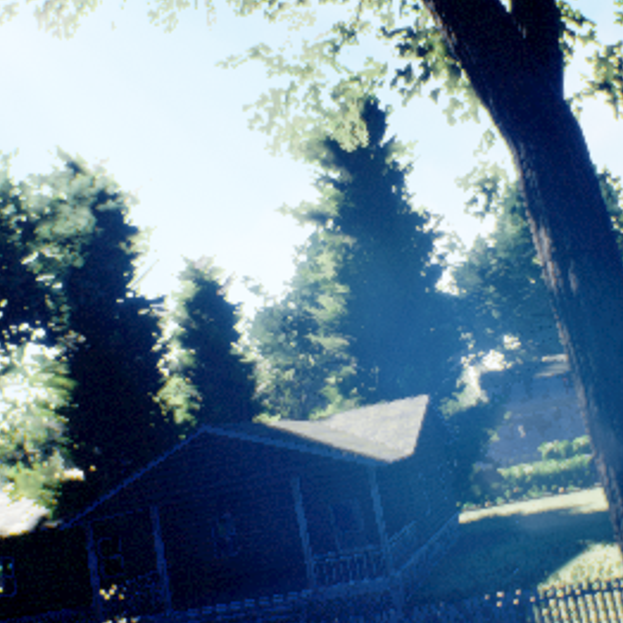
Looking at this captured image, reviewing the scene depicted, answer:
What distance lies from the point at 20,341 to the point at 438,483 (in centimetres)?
1875

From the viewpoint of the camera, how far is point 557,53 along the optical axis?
14.0ft

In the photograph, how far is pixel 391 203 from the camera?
42.5m

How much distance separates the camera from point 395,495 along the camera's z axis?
28139mm

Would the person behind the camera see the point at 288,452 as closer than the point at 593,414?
No

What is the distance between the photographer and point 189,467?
25.5 metres

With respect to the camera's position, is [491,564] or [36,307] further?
[36,307]

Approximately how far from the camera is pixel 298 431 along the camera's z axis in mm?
28025

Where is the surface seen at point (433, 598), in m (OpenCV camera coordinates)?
(3.97, 9.06, 23.79)

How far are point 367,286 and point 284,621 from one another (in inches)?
782

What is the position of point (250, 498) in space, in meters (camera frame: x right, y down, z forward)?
(-2.19, 7.28, 29.92)

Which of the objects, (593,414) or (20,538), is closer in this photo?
(593,414)

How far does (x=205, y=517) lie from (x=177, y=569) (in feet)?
7.68

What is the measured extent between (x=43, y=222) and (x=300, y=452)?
14074 millimetres

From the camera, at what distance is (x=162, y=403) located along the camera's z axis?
34.6 metres

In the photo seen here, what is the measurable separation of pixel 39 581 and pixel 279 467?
46.5ft

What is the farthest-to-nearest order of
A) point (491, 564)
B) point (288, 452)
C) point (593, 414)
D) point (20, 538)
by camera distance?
point (20, 538), point (491, 564), point (288, 452), point (593, 414)

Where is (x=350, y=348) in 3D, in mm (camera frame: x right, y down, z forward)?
(2302, 2008, 40718)

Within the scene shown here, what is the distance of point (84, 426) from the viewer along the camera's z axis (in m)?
34.8

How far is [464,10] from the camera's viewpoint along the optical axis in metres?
4.06

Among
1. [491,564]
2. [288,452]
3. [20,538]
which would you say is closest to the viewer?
[288,452]

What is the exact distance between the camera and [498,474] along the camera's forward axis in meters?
41.0

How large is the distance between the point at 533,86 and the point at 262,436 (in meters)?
21.1
